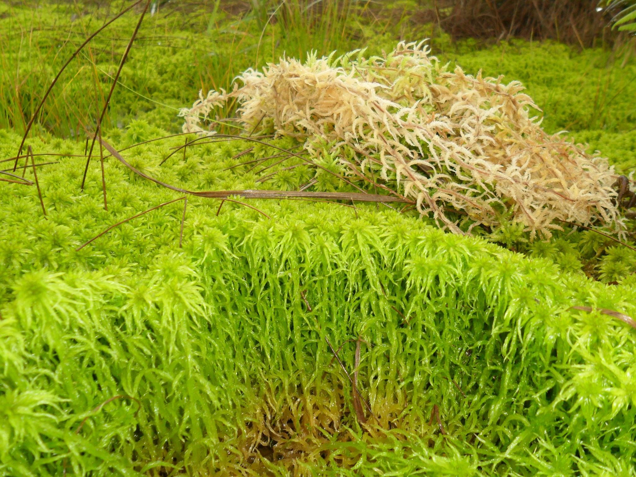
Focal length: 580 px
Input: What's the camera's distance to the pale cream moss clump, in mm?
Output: 263 mm
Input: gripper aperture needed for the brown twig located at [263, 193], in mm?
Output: 3 mm
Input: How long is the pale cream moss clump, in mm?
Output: 197 mm
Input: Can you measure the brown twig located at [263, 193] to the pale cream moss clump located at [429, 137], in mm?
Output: 79 mm
